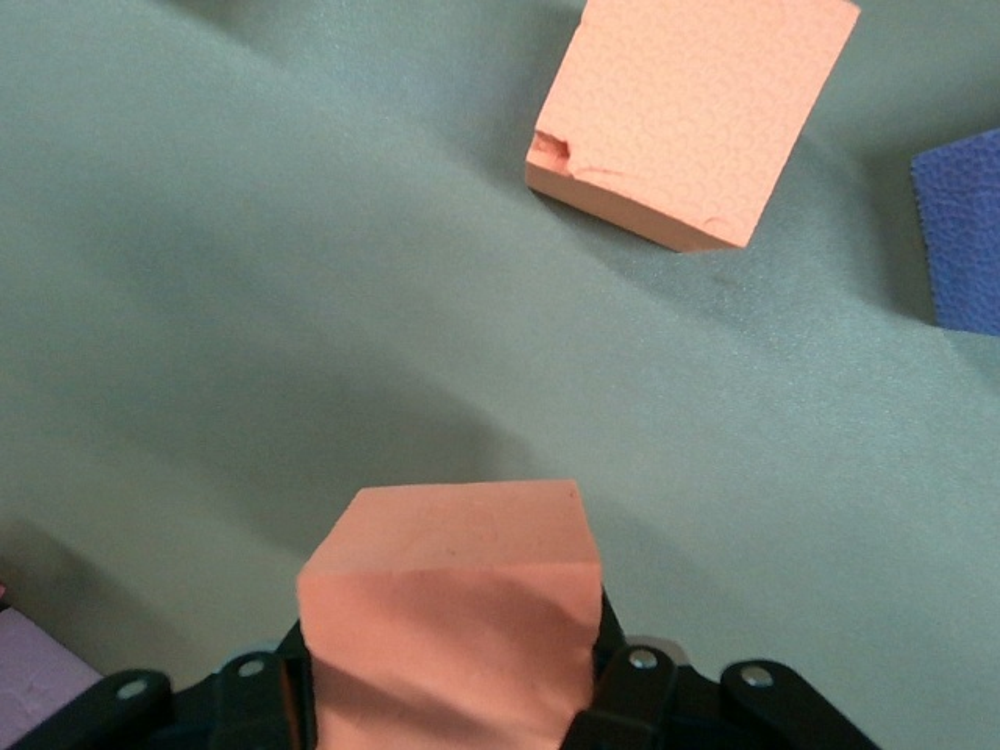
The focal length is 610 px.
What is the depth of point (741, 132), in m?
0.141
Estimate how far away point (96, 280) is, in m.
0.219
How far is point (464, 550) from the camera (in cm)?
12.1
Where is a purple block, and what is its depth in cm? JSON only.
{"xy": [42, 675], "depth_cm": 23.2}
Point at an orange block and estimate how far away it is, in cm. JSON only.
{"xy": [678, 105], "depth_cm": 14.1}
